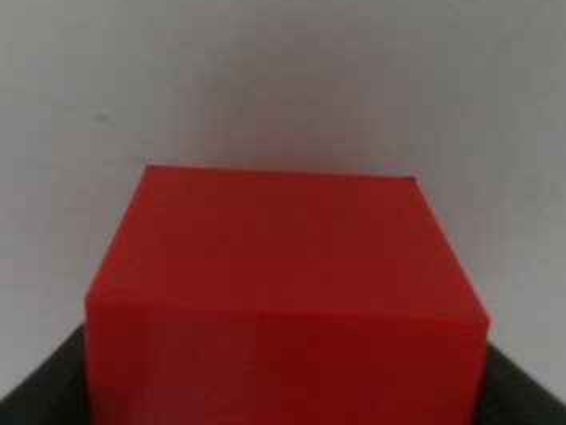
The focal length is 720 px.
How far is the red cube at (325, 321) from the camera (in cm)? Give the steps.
Actual size ~ 5.3 cm
Endpoints: (85, 321), (488, 321)
Size in the image = 488 - 85 = 403 px
Depth = focal length * actual size / size in the image = 720 * 5.3 / 403 = 9.5 cm
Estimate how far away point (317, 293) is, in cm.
10.1
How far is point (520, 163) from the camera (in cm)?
14.7
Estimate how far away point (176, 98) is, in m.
0.143
